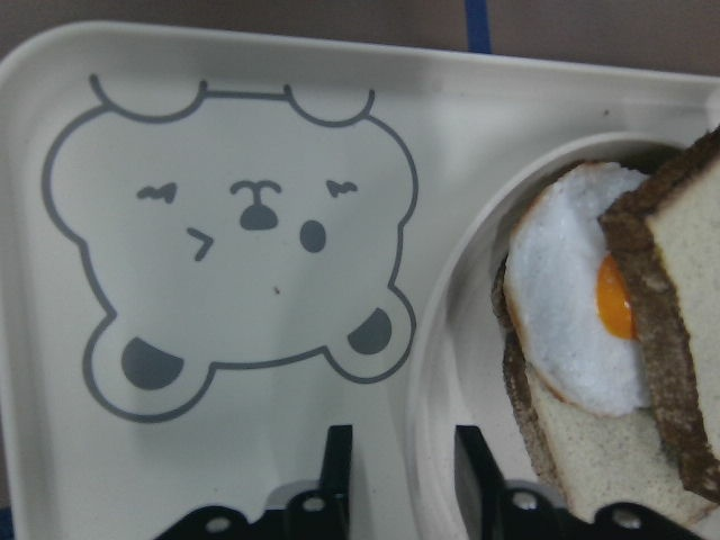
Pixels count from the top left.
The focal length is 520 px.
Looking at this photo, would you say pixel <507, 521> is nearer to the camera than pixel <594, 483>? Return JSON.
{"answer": true}
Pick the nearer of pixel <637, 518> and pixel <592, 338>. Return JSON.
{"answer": "pixel <637, 518>"}
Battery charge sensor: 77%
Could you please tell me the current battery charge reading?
77% battery charge
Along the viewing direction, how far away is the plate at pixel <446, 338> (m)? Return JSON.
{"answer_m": 0.187}
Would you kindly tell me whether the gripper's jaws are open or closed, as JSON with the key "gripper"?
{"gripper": "open"}
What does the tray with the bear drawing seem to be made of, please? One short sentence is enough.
The tray seems to be made of smooth plastic.
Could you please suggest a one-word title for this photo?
Sandwich
